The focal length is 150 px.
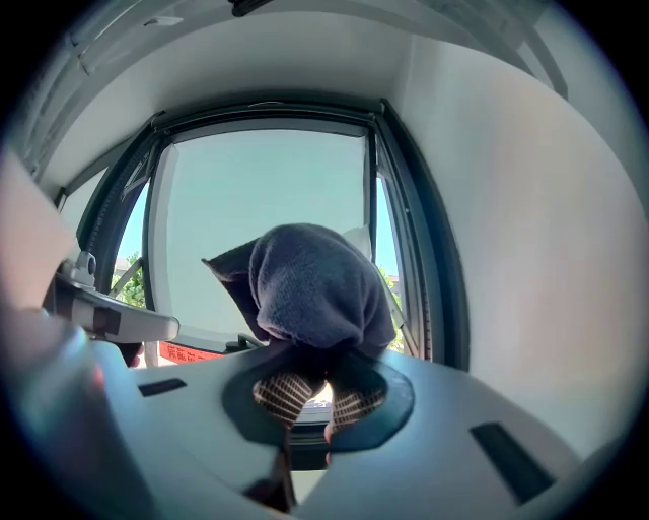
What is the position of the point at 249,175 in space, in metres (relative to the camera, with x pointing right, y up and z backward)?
(-0.246, 0.275, -0.424)

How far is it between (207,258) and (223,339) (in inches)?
10.74

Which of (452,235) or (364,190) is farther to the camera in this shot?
(364,190)

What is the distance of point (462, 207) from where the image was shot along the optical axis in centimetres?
18.2

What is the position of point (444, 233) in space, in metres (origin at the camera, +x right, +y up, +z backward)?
(0.197, 0.047, -0.217)

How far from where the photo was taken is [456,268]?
0.636 feet

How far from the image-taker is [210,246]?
0.411m

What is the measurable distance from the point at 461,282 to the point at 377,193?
34.2 centimetres

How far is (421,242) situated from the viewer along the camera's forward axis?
0.227m

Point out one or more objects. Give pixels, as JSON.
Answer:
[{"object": "cloth", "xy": [309, 287]}]

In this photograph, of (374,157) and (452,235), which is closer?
(452,235)

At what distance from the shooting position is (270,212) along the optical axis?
1.427ft

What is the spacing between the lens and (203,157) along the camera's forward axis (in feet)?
1.292

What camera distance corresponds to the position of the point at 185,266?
1.310ft

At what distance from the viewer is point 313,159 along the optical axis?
0.448 m

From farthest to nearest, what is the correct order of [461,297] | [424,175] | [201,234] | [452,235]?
1. [201,234]
2. [424,175]
3. [452,235]
4. [461,297]

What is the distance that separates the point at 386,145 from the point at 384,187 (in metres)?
0.120

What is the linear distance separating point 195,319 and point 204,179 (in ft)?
1.562
